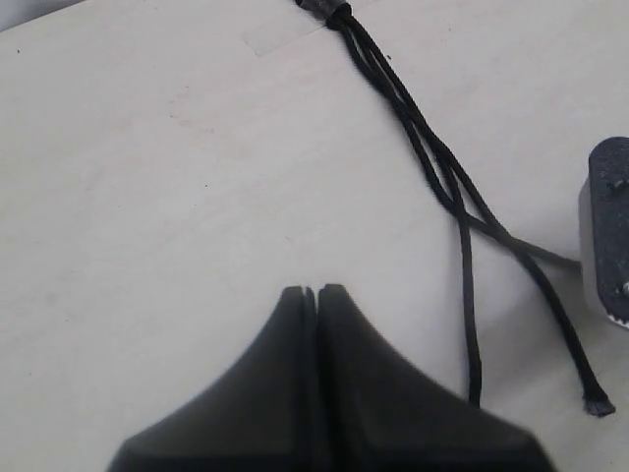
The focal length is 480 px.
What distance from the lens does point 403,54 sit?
1.395ft

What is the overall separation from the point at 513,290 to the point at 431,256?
5.9cm

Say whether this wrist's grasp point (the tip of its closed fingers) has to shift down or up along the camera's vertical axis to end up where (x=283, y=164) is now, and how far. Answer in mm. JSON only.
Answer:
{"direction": "up", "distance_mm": 70}

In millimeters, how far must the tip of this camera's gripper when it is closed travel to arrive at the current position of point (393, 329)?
213

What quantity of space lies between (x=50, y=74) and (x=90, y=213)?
14.0 centimetres

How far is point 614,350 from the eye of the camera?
12.60 inches

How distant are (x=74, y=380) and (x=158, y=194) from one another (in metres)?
0.135

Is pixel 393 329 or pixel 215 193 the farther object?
pixel 215 193

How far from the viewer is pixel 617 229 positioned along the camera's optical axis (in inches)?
8.53

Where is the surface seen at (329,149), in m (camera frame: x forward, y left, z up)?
(0.381, -0.013, 0.051)

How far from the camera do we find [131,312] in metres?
0.322

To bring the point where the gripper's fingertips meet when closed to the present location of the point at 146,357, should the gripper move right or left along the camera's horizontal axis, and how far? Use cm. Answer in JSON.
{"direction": "left", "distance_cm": 10.7}

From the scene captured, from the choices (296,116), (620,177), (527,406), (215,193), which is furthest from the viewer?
(296,116)

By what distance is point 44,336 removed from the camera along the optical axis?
1.028 ft

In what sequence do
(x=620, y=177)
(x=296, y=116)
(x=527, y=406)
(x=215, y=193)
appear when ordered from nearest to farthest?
1. (x=620, y=177)
2. (x=527, y=406)
3. (x=215, y=193)
4. (x=296, y=116)

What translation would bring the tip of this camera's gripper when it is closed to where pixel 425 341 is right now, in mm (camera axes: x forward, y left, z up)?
(199, -72, -52)

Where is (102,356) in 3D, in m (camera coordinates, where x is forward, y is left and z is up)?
(0.309, 0.133, -0.090)

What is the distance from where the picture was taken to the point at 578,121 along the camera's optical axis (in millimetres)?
399

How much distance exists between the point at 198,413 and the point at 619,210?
0.220 metres

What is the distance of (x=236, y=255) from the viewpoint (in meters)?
0.341

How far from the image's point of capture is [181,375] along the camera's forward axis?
0.306 meters

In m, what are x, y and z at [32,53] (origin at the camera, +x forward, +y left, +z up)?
(0.414, 0.237, 0.136)

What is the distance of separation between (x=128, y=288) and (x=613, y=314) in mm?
279

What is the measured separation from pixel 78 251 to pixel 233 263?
0.108 meters

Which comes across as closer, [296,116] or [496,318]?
[496,318]

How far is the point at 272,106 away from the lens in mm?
397
